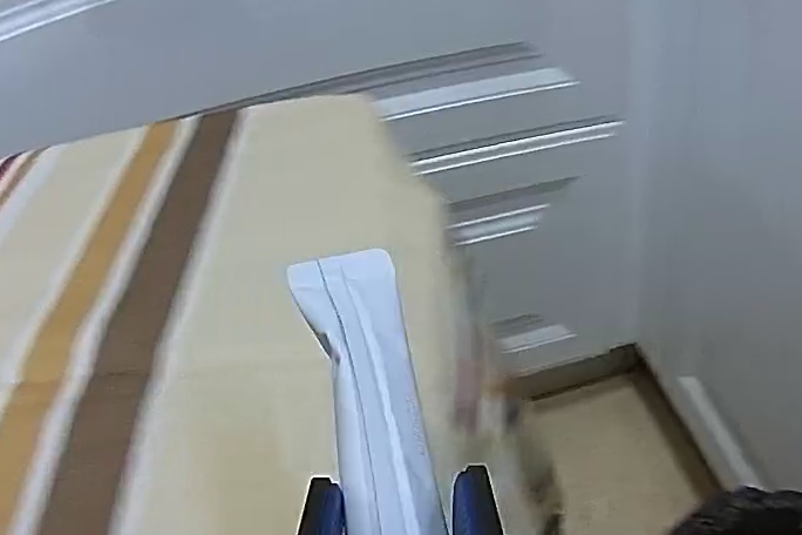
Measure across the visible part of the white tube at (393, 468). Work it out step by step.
Real size: about 1.6 cm
Edges: (339, 478), (431, 462)
Size in pixels = sqrt((431 - 339)^2 + (478 - 462)^2) = 93 px
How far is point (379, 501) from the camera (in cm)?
12.0
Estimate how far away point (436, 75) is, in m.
0.601
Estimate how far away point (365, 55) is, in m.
0.570
